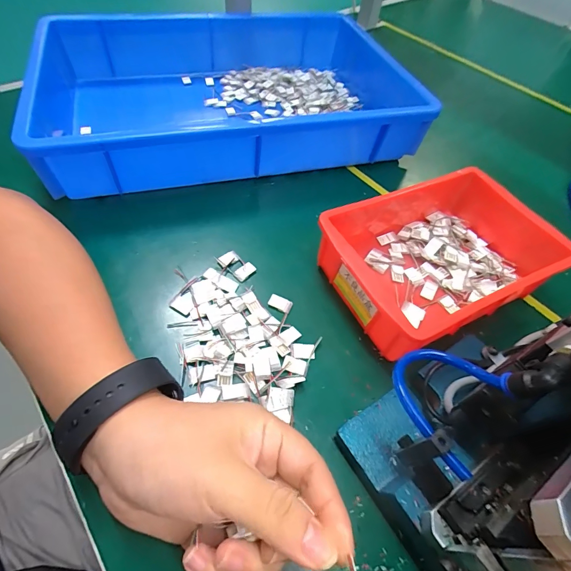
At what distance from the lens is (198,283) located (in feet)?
1.011

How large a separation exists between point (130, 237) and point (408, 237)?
0.910 ft

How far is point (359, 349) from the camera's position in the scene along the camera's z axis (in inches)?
11.69

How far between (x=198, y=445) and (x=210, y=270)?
17.0 cm

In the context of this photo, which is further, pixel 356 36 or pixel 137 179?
pixel 356 36

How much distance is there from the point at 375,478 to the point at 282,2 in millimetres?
768

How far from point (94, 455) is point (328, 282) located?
22.4 centimetres

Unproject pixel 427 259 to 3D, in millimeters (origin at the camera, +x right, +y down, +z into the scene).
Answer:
(139, -26, 342)

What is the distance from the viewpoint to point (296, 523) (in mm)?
163

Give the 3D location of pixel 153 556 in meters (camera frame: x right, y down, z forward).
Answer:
(-0.077, 0.158, 0.204)

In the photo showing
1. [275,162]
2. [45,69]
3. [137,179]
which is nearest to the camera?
[137,179]

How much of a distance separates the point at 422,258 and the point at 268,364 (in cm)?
18.8

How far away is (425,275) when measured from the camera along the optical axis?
1.099 ft

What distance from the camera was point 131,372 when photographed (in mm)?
202

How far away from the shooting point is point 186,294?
30.0 cm

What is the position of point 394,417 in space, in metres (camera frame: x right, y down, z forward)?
(0.077, 0.094, 0.251)

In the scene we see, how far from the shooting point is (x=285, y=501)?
166mm

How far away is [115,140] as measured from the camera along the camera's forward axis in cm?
28.5

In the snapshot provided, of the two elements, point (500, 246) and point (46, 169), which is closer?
point (46, 169)

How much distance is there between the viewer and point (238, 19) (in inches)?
16.76

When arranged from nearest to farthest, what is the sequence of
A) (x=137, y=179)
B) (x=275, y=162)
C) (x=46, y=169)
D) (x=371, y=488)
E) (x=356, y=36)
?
1. (x=371, y=488)
2. (x=46, y=169)
3. (x=137, y=179)
4. (x=275, y=162)
5. (x=356, y=36)

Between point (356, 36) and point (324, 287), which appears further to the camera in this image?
point (356, 36)

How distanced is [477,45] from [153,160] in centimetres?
96.8
